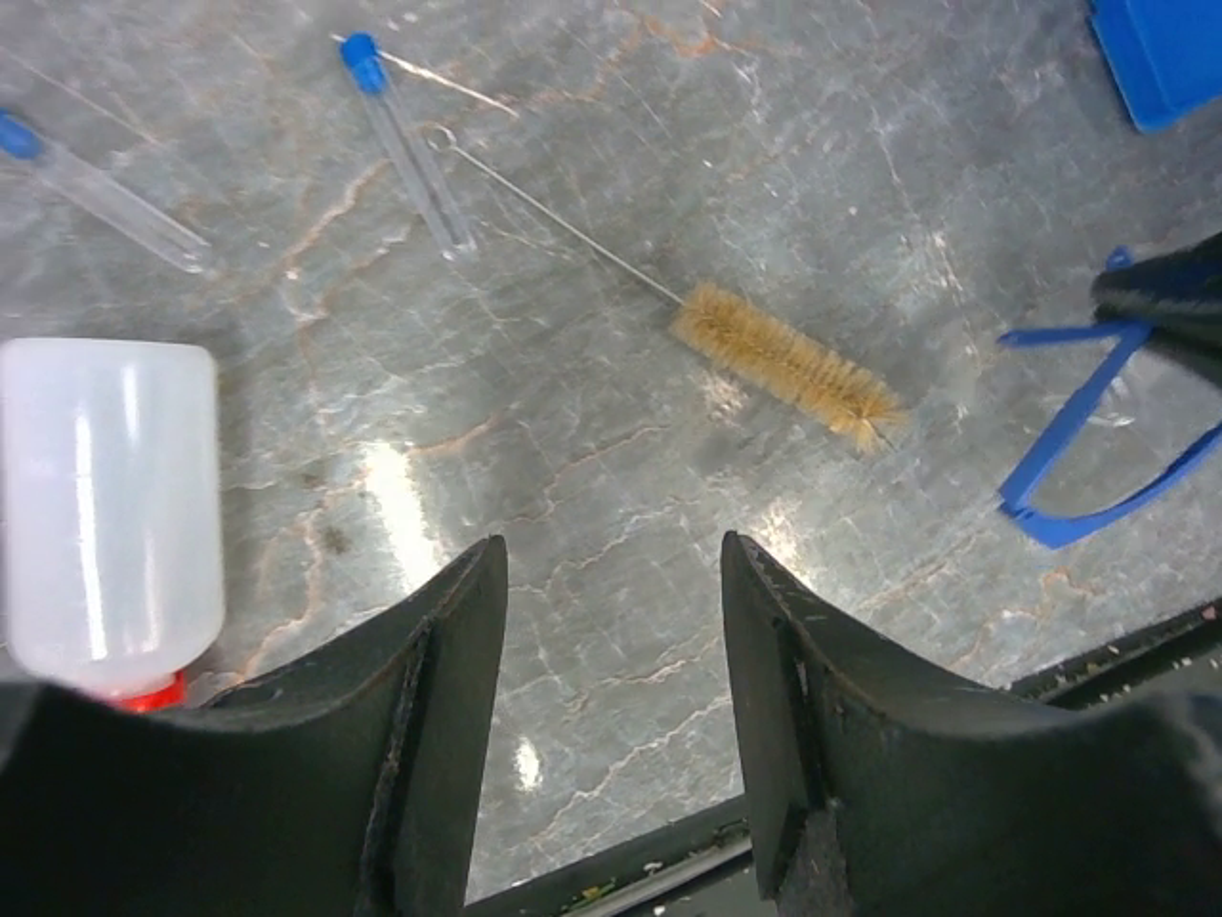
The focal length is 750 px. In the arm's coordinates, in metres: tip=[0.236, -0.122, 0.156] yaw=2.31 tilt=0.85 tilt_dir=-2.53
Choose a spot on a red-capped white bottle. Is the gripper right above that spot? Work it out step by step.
Red-capped white bottle: pixel (105, 507)
Where the gripper would land: (564, 494)
Offset right in the image ≈ -0.143 m
Offset up in the image ≈ 0.002 m
Image right, in the arm's axes = (cos(yaw), sin(yaw)) = (cos(2.31), sin(2.31)) = (-0.674, 0.739)
Image up, in the arm's axes = (-sin(yaw), cos(yaw)) = (-0.739, -0.674)
Move = offset right * image right + offset up * image up = -0.143 * (-0.674, 0.739) + 0.002 * (-0.739, -0.674) = (0.095, -0.107) m
Goal = tip + move = (0.236, -0.122) + (0.095, -0.107) = (0.331, -0.229) m
Length of the move = sqrt(0.095^2 + (-0.107)^2) = 0.143 m
Lined up (within 0.02 m)? 0.143 >= 0.02, so no
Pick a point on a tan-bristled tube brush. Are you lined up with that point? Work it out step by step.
Tan-bristled tube brush: pixel (783, 358)
Where the gripper would land: (564, 494)
Offset right in the image ≈ 0.082 m
Offset up in the image ≈ 0.053 m
Image right, in the arm's axes = (cos(yaw), sin(yaw)) = (cos(2.31), sin(2.31)) = (-0.674, 0.739)
Image up, in the arm's axes = (-sin(yaw), cos(yaw)) = (-0.739, -0.674)
Move = offset right * image right + offset up * image up = 0.082 * (-0.674, 0.739) + 0.053 * (-0.739, -0.674) = (-0.094, 0.025) m
Goal = tip + move = (0.236, -0.122) + (-0.094, 0.025) = (0.142, -0.097) m
Length of the move = sqrt((-0.094)^2 + 0.025^2) = 0.097 m
Lined up (within 0.02 m)? 0.097 >= 0.02, so no
